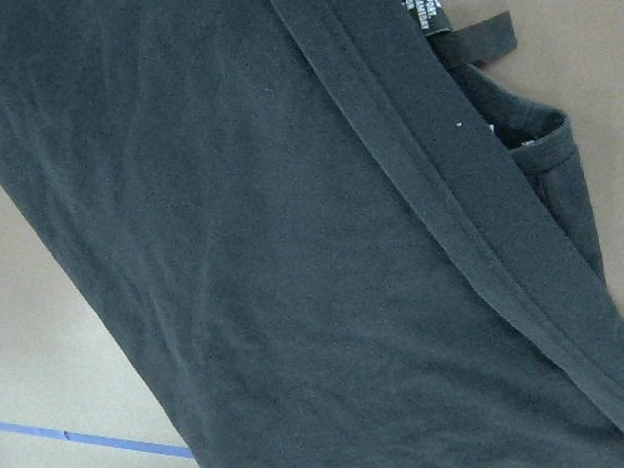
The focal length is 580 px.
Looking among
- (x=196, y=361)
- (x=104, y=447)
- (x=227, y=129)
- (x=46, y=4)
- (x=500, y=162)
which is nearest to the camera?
(x=500, y=162)

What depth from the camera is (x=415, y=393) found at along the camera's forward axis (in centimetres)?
33.8

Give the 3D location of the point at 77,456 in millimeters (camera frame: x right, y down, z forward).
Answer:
(-214, 202, 515)

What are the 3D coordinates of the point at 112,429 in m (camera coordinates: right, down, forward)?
(-0.168, 0.165, 0.479)

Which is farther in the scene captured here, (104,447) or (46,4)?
(104,447)

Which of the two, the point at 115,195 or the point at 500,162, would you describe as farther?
the point at 115,195

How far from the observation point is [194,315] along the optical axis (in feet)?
1.244

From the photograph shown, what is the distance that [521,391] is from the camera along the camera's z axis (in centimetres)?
31.1

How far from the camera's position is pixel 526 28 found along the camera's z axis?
0.863ft

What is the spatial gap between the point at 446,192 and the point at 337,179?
2.25 inches

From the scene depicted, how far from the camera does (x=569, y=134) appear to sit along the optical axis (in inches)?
10.42

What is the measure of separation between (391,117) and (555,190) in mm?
83

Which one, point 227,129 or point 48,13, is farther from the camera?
point 48,13

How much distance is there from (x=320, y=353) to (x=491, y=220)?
0.138m

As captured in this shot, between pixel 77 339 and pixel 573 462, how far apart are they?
35.8cm

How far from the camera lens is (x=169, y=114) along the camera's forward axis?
33.2cm

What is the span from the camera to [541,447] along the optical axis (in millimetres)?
320

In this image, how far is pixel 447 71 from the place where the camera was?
0.274m

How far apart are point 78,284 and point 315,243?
19.8 centimetres

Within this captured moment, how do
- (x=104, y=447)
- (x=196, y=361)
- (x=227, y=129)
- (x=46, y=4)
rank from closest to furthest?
(x=227, y=129) → (x=46, y=4) → (x=196, y=361) → (x=104, y=447)

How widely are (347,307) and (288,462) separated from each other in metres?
0.140

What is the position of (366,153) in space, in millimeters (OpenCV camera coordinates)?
(27, -40, 288)

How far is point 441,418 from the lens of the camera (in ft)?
1.108
